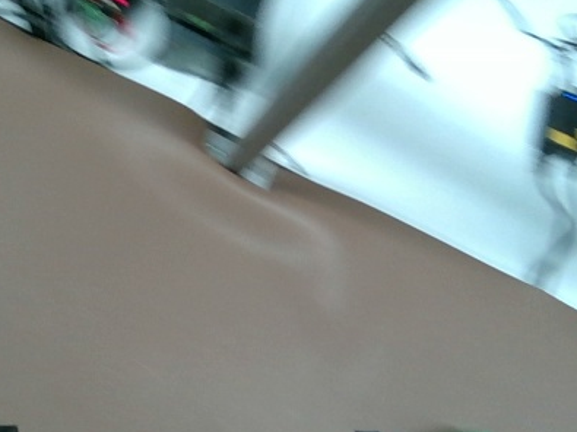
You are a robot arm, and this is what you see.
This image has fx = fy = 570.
> Find the depth of point [32, 294]. Answer in metres.
Approximately 0.557 meters.
> From the camera, how far is point [560, 359] in metres?
Approximately 0.834 meters.
> Say the depth of point [73, 35]. Answer in metres.
Approximately 0.657 meters.
> Point [471, 25] or point [178, 174]: which one is nearer the camera?
Point [178, 174].
> Which lies at a shorter distance from the camera: point [387, 315] or point [257, 405]?
Point [257, 405].
